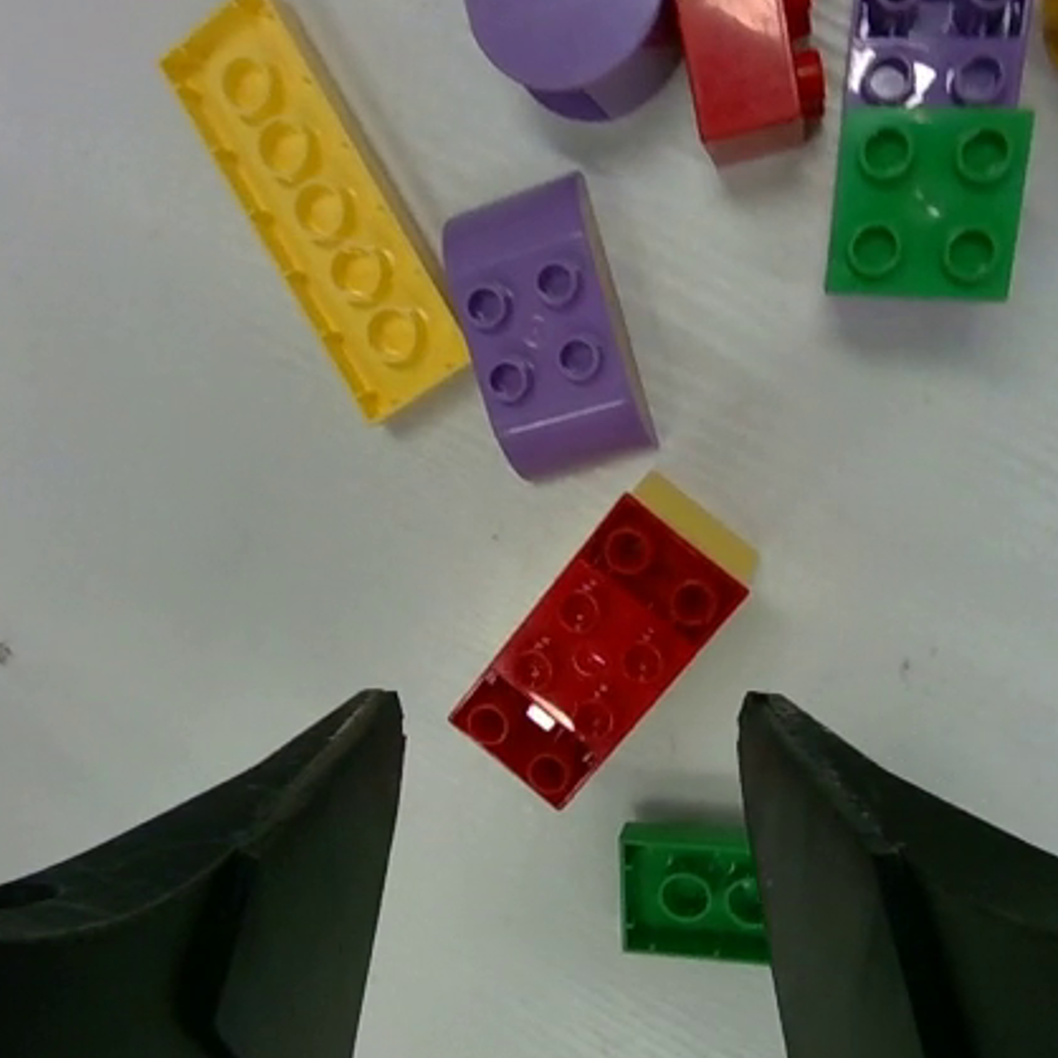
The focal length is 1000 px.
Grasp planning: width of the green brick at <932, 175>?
3.1 cm
